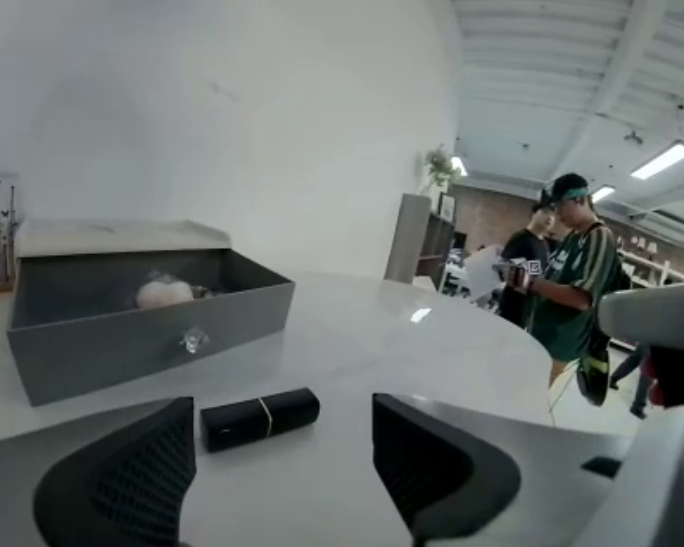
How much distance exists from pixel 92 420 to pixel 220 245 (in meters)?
0.286

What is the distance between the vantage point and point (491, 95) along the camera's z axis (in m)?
2.378

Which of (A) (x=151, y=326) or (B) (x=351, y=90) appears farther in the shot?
(B) (x=351, y=90)

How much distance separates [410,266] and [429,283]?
0.556 meters

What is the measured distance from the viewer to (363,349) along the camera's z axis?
0.285m

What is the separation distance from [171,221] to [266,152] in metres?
0.236

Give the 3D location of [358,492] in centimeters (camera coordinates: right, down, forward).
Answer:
(1.4, 11.9, 12.0)

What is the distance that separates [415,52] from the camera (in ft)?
3.087

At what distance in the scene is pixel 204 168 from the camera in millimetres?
380

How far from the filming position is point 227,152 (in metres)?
0.407

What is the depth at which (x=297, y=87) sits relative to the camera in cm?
49.3

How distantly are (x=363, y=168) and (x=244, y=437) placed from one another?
2.682 ft

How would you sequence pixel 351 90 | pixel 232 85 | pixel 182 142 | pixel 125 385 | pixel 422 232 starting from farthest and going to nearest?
pixel 422 232
pixel 351 90
pixel 232 85
pixel 182 142
pixel 125 385

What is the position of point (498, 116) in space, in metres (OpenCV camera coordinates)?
(1.909, -1.823, 2.710)

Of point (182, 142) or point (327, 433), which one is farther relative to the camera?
point (182, 142)

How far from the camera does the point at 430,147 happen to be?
134.8 centimetres

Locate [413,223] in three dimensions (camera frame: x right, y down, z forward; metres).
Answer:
(0.317, -0.218, 1.148)

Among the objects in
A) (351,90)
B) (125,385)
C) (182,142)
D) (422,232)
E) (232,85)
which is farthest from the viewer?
(422,232)

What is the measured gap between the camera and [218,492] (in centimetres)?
9.6

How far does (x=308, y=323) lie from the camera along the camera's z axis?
12.37 inches

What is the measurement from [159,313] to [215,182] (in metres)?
0.336

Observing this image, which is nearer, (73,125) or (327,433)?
(327,433)

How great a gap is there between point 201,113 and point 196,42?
0.392 feet
